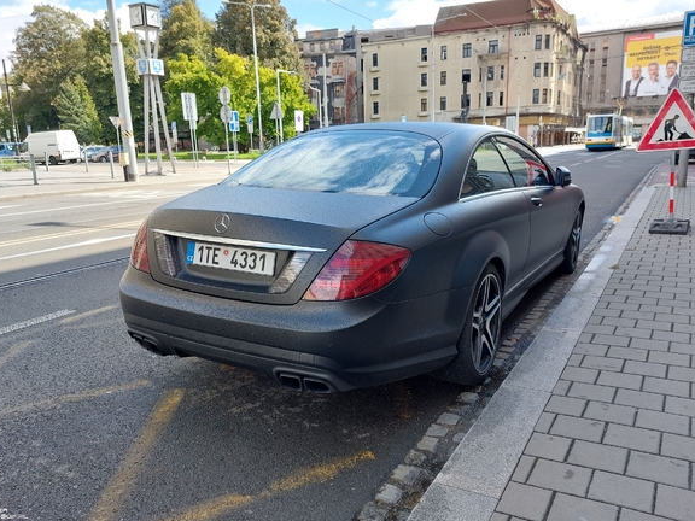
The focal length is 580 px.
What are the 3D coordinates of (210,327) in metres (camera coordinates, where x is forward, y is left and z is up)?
(2.86, 0.68, -0.33)

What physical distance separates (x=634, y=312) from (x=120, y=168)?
36174mm

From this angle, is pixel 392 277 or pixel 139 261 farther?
pixel 139 261

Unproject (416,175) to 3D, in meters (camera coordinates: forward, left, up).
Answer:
(3.31, -0.40, 0.49)

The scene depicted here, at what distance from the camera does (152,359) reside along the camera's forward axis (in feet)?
13.2

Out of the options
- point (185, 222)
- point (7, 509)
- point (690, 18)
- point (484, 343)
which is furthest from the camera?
point (690, 18)

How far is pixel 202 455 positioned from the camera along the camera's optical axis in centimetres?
284

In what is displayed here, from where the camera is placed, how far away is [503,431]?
2943 mm

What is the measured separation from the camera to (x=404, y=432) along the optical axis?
3070 mm

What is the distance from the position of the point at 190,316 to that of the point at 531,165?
333cm

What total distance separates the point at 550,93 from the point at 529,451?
76486 mm

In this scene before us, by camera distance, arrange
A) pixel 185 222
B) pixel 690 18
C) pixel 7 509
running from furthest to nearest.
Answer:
1. pixel 690 18
2. pixel 185 222
3. pixel 7 509

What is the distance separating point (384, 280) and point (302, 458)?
965 mm

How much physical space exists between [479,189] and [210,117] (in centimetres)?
5158

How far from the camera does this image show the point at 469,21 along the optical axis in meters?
77.2

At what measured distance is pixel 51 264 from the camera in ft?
23.4

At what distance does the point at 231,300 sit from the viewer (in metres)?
2.85

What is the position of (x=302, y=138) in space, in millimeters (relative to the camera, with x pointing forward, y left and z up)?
(4262, 332, 900)

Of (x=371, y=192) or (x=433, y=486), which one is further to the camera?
(x=371, y=192)

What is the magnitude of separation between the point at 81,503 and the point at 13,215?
12490mm

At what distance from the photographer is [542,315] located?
4973 mm

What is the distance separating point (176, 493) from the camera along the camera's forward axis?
2.53 meters
